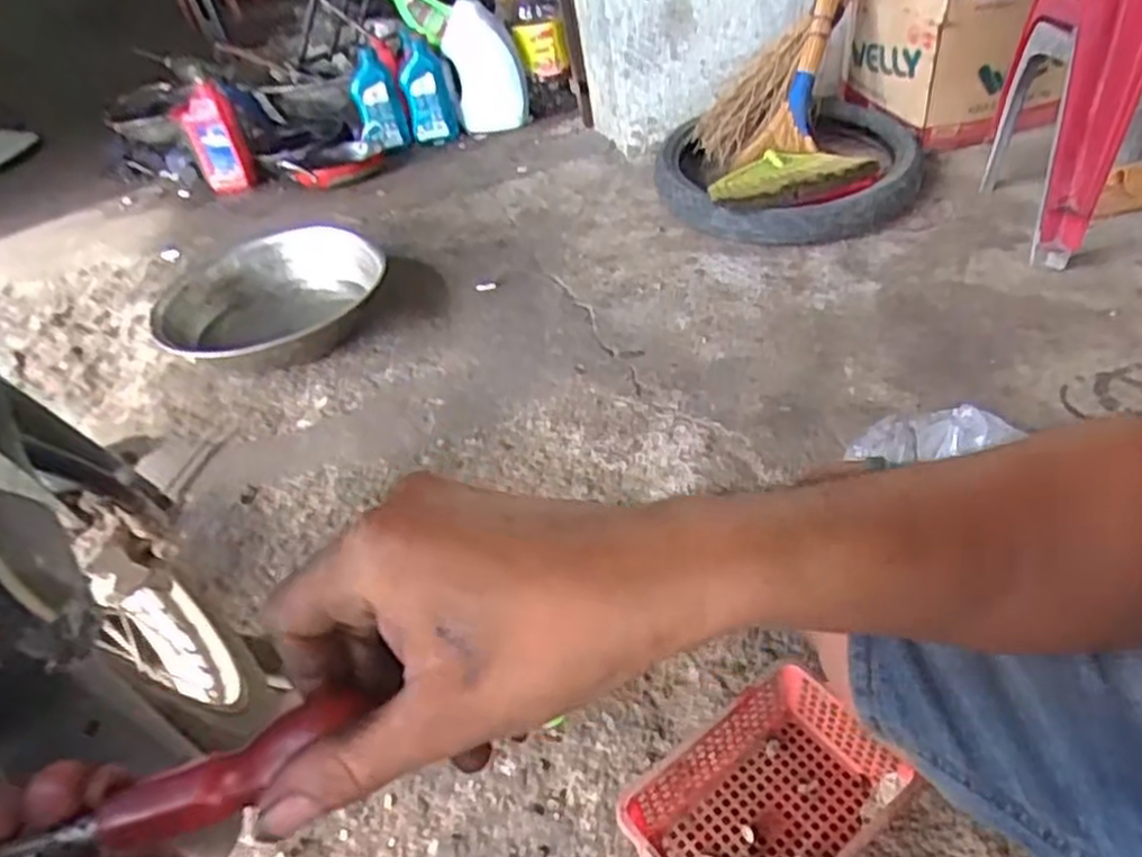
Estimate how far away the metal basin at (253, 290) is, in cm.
138.4
